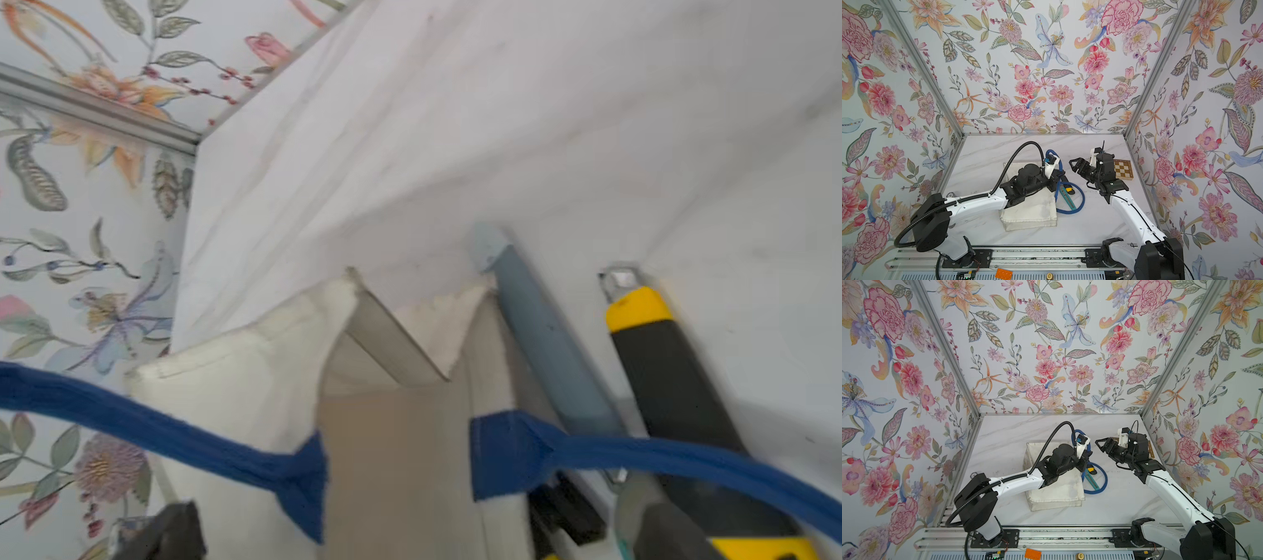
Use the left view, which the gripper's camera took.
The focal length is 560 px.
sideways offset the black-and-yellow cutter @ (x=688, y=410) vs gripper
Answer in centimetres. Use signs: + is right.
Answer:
11.8
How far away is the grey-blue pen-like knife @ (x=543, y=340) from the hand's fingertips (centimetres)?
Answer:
22.3
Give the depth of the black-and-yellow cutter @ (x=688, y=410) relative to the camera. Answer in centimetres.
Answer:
24.2
